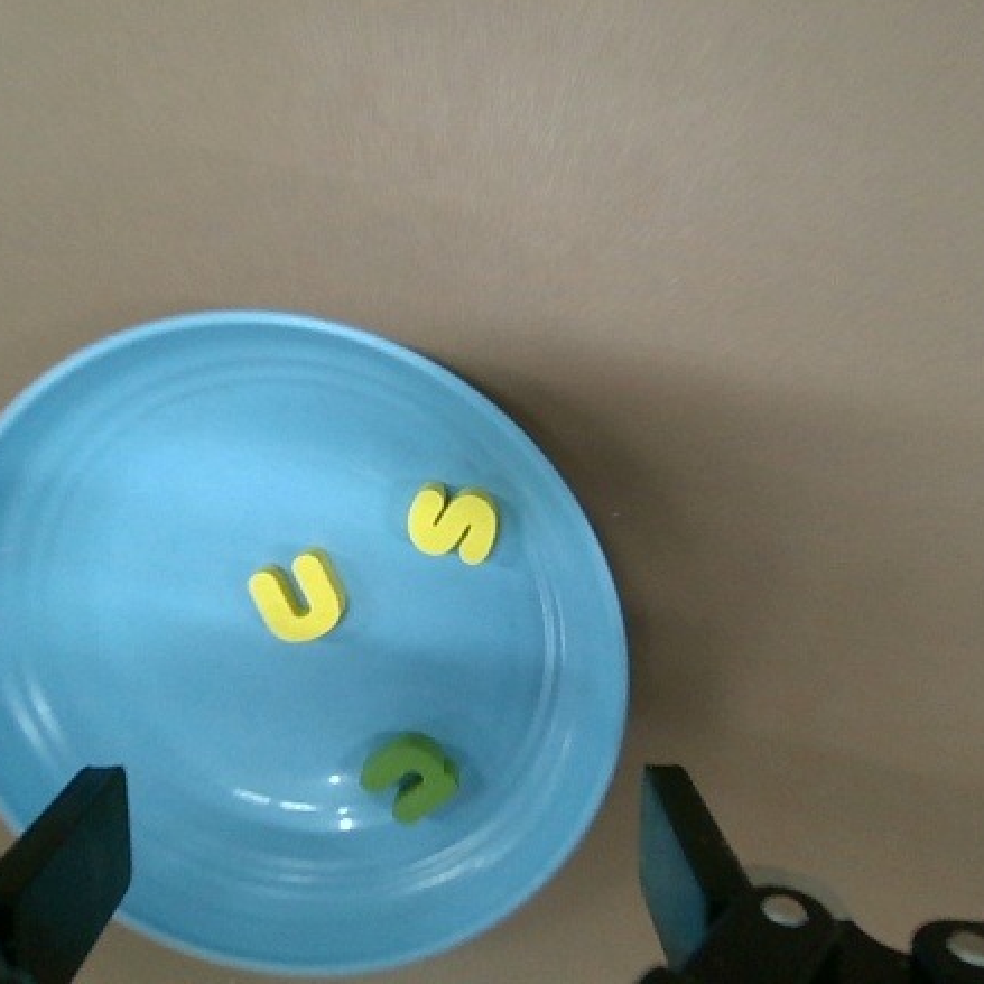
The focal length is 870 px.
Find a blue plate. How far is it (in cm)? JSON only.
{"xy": [119, 539], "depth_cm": 25.3}
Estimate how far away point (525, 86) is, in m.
0.219
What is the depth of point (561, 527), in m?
0.225
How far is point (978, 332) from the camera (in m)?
0.220
